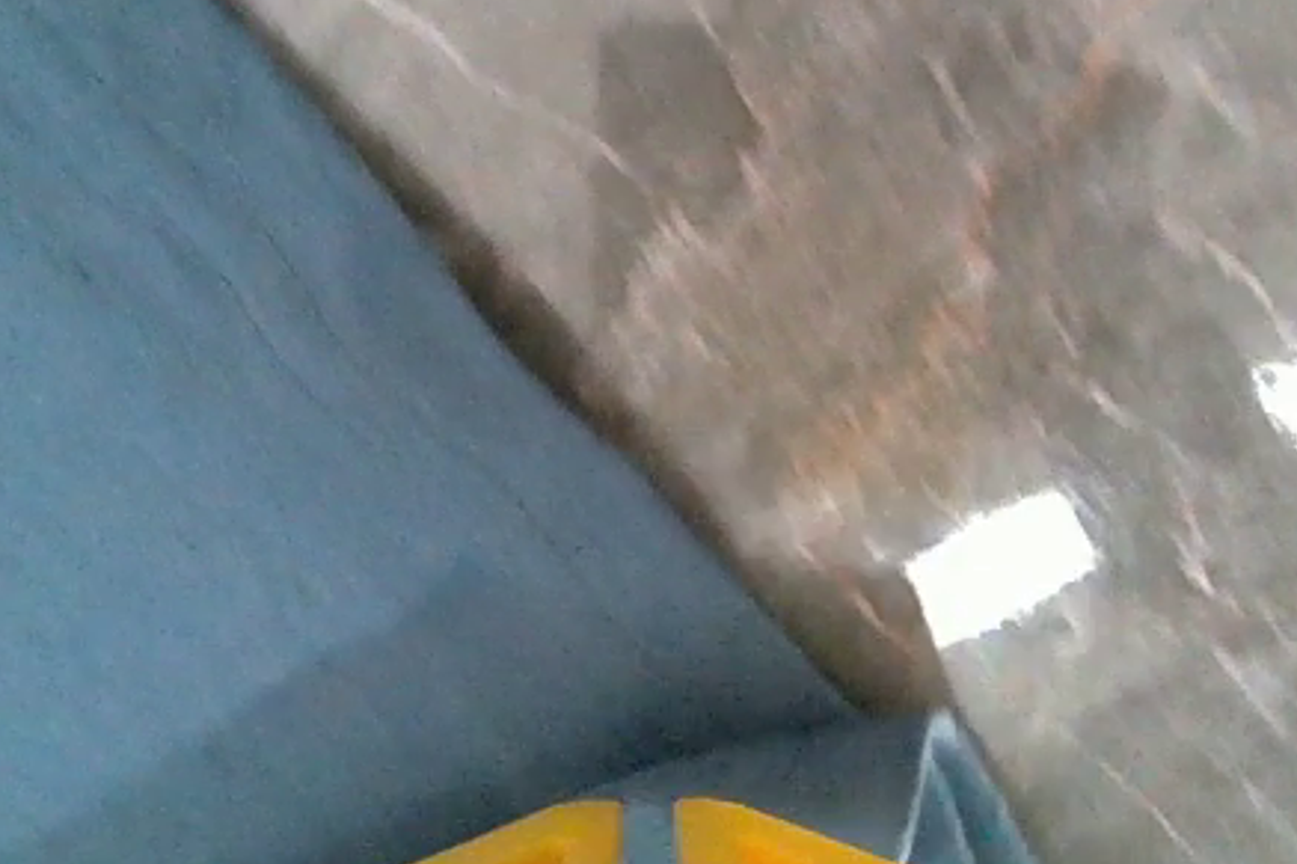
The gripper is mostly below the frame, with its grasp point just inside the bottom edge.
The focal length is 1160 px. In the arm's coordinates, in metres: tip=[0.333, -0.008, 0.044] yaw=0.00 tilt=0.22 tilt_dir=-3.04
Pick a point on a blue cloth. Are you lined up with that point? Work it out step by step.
Blue cloth: at (155, 577)
Where the gripper would land: (705, 660)
Gap right in the image ≈ -0.061 m
Gap up in the image ≈ 0.001 m
Image right, in the arm's axes = (cos(yaw), sin(yaw)) = (cos(0.00), sin(0.00)) = (1.000, 0.000)
Image up, in the arm's axes = (-sin(yaw), cos(yaw)) = (0.000, 1.000)
Move = gap right * image right + gap up * image up = -0.061 * (1.000, 0.000) + 0.001 * (0.000, 1.000) = (-0.061, 0.001) m
New position = tip + move = (0.333, -0.008) + (-0.061, 0.001) = (0.272, -0.007) m
Length of the move = sqrt((-0.061)^2 + 0.001^2) = 0.061 m
Lined up (within 0.02 m)? 0.061 >= 0.02, so no
